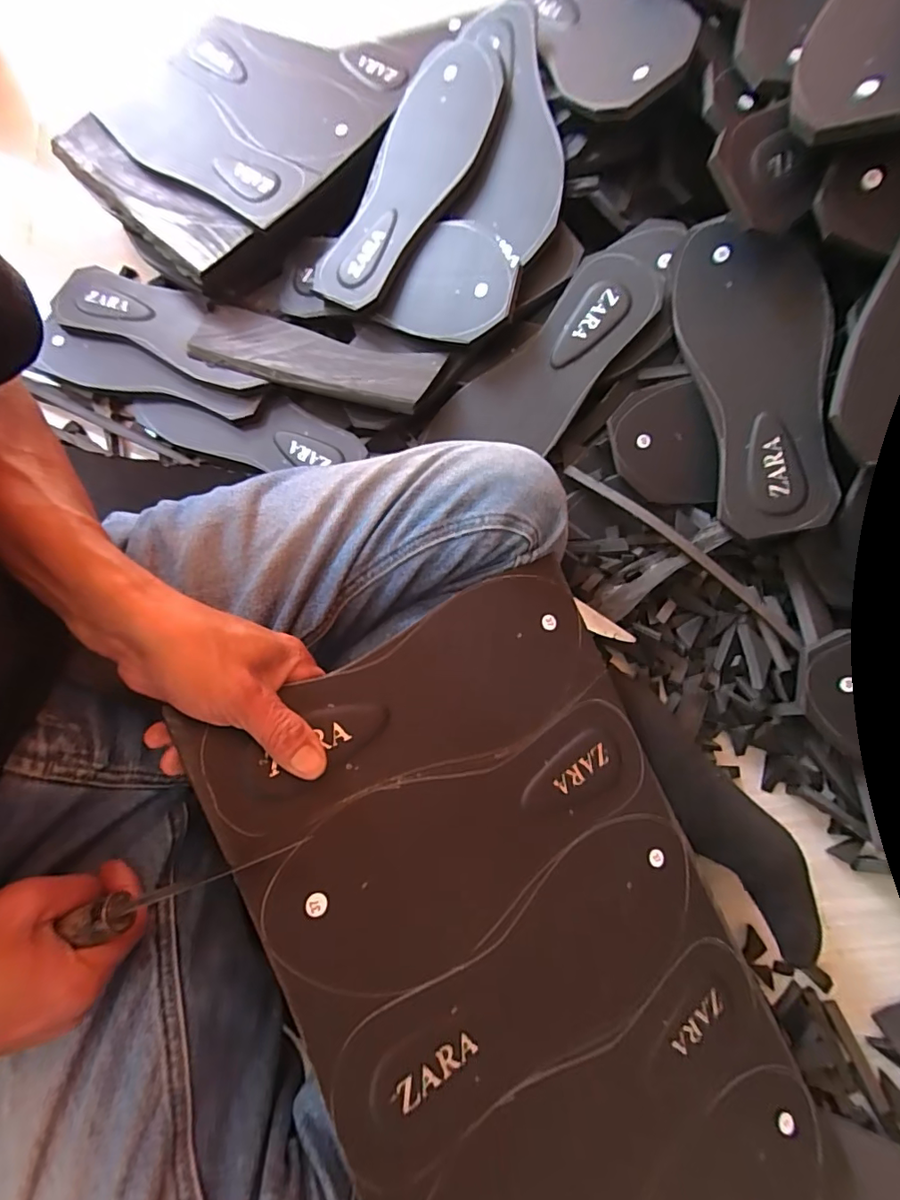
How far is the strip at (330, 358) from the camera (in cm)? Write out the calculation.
Opposite edges: (193, 334), (431, 384)
Physical size ≈ 23.2 cm
Size in pixels = √((431 - 193)² + (384 - 334)²) = 243 px
Focal length ≈ 510 px
Depth = focal length × physical size / size in pixels = 510 × 23.2 / 243 = 48.7 cm
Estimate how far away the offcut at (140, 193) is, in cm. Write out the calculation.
Opposite edges: (54, 139), (222, 261)
Physical size ≈ 21.0 cm
Size in pixels = √((222 - 54)² + (261 - 139)²) = 208 px
Depth = focal length × physical size / size in pixels = 510 × 21.0 / 208 = 51.5 cm
